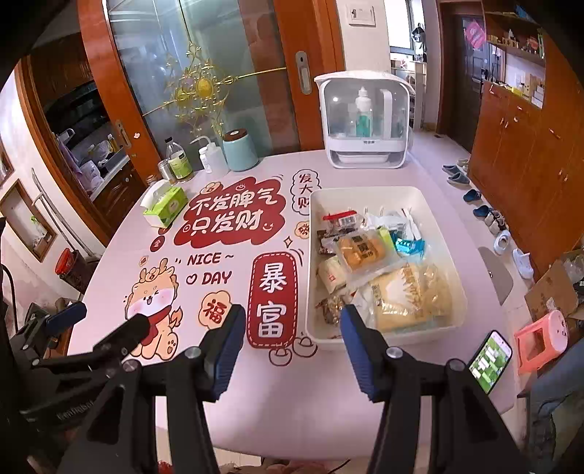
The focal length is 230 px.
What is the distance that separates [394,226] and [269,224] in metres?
0.293

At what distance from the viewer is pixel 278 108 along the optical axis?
0.684 metres

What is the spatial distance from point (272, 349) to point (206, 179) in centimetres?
66.2

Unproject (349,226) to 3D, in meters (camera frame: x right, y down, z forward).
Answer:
(0.118, -0.050, 0.450)

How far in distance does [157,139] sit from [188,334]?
81.2 cm

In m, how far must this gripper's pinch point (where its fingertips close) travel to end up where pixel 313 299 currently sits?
0.219

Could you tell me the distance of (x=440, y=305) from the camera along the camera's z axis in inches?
11.01

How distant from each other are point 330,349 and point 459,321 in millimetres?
207

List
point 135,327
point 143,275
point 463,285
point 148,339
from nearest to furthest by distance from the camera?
point 135,327 → point 463,285 → point 148,339 → point 143,275

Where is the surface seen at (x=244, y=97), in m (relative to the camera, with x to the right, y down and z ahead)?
(-0.173, -0.546, 0.646)

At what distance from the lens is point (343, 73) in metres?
0.446

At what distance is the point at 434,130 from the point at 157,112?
3.396 m

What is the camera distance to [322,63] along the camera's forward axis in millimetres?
518

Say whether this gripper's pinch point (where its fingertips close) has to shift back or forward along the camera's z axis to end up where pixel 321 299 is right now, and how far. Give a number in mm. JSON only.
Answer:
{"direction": "forward", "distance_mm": 236}

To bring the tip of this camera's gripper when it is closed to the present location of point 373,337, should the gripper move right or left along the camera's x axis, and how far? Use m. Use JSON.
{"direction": "right", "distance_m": 0.036}

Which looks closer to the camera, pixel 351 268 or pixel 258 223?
pixel 351 268

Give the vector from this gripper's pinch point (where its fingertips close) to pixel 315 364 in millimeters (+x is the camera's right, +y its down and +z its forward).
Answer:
(35, 145, 195)

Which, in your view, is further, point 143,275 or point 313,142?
point 313,142

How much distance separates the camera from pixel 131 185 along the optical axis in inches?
57.58

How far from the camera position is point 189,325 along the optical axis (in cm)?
40.0

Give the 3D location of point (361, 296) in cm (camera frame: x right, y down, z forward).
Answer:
(11.6, 7.7, 35.7)

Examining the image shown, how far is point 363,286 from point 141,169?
1056 millimetres

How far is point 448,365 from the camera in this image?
0.068m

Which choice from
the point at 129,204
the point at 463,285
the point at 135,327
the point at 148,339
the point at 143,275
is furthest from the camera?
the point at 129,204

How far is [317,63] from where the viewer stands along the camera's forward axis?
522 millimetres

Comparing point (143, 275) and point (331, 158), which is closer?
point (143, 275)

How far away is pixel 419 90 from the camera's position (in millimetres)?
2055
